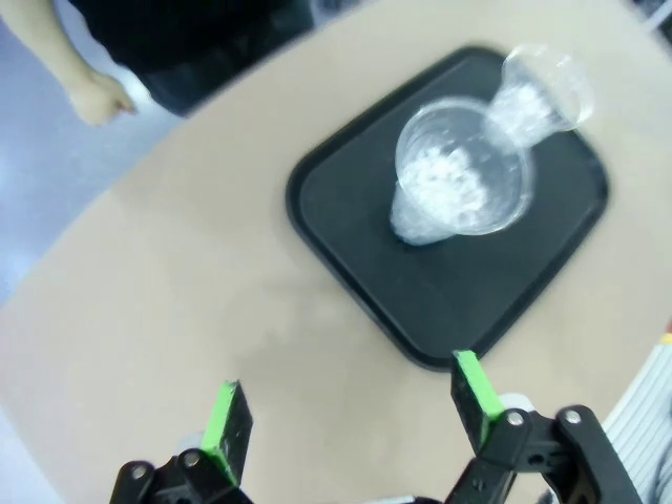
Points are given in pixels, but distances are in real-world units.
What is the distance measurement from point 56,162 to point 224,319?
1597mm

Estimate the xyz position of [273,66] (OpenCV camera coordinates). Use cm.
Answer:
(-8.2, -24.2, 39.5)

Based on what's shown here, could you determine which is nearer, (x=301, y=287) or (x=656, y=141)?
(x=301, y=287)

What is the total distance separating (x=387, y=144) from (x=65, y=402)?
0.48 m

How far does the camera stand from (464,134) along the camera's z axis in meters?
0.24

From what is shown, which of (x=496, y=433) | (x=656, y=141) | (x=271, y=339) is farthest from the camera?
(x=656, y=141)

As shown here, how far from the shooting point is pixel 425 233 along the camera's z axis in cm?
29.5

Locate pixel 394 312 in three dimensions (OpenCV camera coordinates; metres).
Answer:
(0.051, 0.040, 0.374)

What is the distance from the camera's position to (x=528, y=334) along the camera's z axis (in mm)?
382

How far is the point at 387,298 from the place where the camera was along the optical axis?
1.232 ft

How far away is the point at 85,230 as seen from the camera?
0.36 metres

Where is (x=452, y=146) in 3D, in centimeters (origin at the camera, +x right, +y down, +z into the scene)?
(7.7, -9.0, 25.2)

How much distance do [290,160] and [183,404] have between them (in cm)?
28.3

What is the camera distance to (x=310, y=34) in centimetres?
40.5

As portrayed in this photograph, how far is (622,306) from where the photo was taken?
39.2 centimetres

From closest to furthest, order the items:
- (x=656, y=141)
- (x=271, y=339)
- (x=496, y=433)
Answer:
(x=496, y=433)
(x=271, y=339)
(x=656, y=141)

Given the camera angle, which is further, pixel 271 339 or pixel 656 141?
pixel 656 141

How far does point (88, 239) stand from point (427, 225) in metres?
0.37

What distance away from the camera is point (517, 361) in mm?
379

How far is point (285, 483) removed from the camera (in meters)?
0.35

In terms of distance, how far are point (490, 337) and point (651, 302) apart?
26.8 cm

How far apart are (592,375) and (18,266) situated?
1.97 meters

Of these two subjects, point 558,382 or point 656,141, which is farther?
point 656,141
